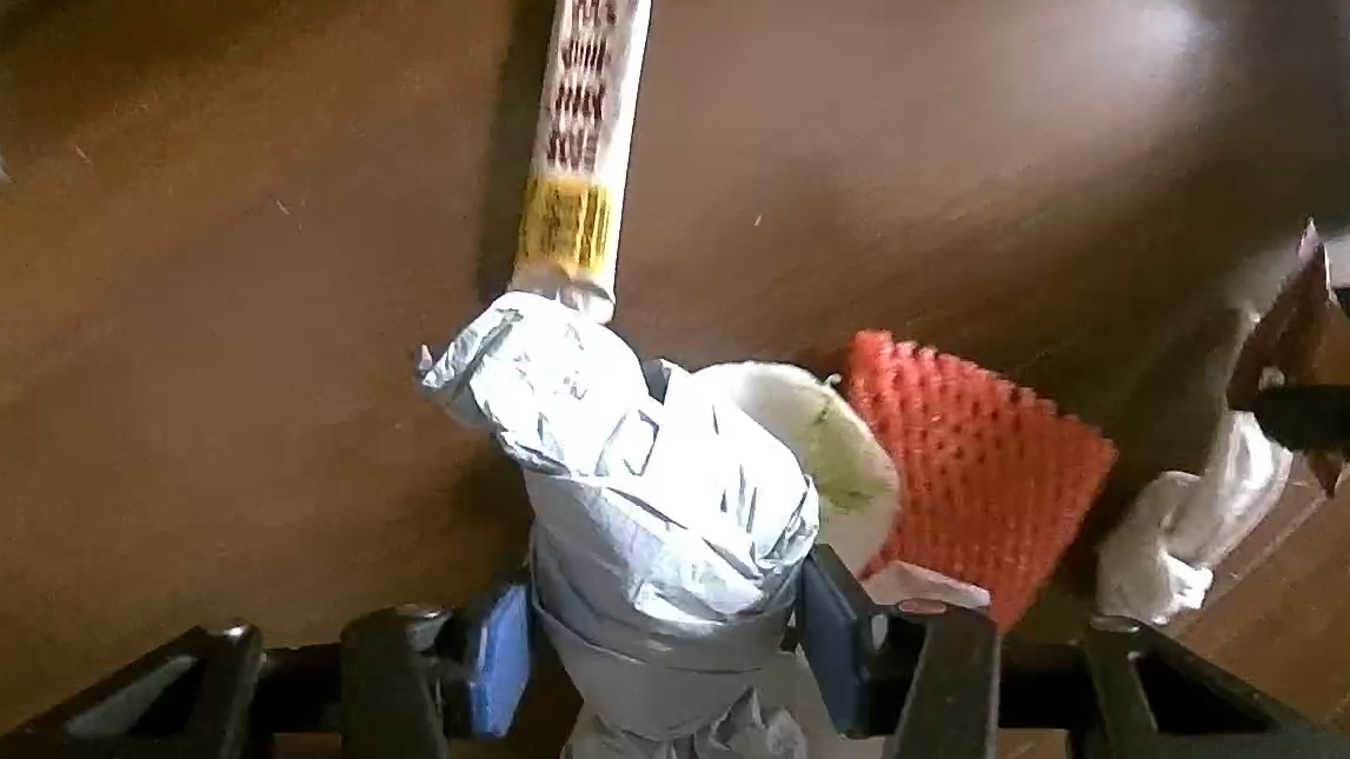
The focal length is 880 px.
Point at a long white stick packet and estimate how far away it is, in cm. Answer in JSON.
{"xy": [602, 44], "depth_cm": 22.3}
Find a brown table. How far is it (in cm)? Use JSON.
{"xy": [150, 281], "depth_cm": 21.3}
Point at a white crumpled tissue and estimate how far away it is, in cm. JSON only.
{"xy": [1195, 526], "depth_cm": 24.7}
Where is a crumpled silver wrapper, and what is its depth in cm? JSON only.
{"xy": [654, 470], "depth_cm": 12.3}
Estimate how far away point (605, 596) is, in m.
0.121
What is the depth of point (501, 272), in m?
0.232
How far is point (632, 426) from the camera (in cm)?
12.5
